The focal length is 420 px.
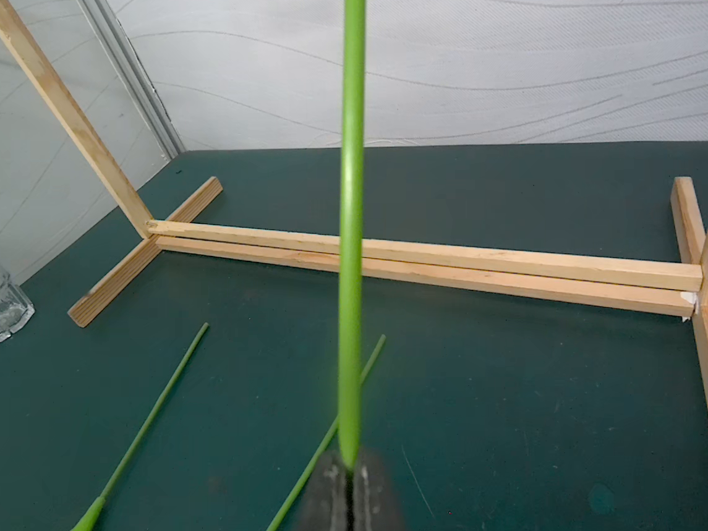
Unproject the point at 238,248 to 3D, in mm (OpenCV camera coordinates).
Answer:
(-141, -21, 498)

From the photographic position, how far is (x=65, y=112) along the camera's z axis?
0.44 metres

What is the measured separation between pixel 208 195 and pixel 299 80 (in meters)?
0.22

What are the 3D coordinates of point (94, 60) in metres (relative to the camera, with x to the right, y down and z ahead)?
(-0.465, -0.343, 0.707)

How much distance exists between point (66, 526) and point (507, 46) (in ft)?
2.02

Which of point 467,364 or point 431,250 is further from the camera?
point 431,250

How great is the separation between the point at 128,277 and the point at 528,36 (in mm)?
564

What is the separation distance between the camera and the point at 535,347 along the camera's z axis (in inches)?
13.10

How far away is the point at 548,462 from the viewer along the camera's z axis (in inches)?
10.70

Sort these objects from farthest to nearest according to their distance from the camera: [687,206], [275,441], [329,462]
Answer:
1. [687,206]
2. [275,441]
3. [329,462]

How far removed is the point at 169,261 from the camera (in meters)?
0.56

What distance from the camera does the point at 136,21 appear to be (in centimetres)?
69.3

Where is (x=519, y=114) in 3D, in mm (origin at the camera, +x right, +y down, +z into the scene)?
(210, -181, 535)

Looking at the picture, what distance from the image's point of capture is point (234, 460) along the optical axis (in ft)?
1.05

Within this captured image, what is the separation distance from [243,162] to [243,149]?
5.4cm

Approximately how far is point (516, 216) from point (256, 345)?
0.29 metres

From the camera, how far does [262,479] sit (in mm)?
306

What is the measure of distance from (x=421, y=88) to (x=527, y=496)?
475 millimetres

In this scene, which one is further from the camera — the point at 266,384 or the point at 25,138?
the point at 25,138

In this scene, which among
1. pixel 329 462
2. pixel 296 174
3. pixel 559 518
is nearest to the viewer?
pixel 329 462

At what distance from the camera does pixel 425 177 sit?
0.55m

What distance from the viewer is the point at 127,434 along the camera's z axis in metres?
0.36
